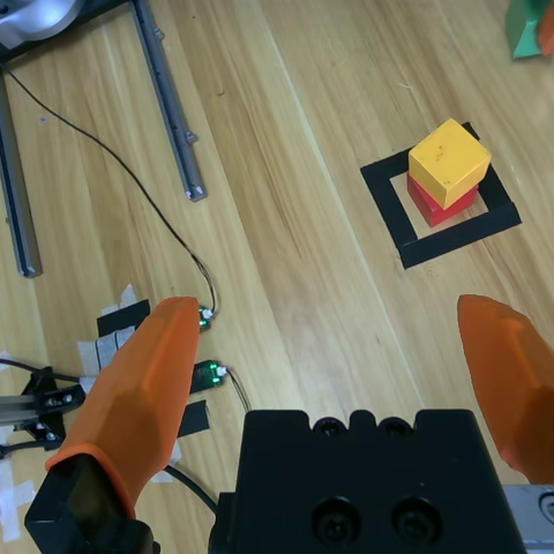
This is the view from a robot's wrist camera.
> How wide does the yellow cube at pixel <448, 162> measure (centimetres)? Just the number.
4.7
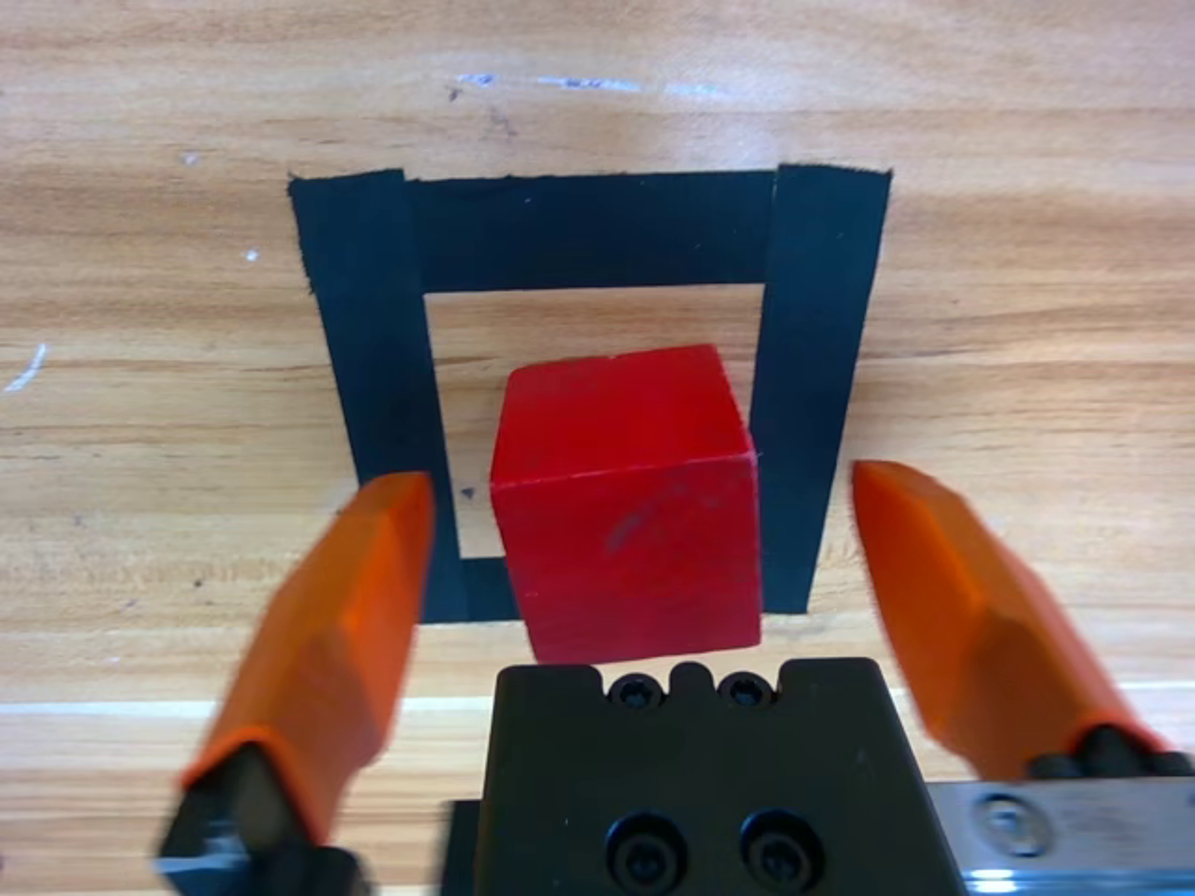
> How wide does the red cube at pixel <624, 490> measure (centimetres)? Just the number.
3.8
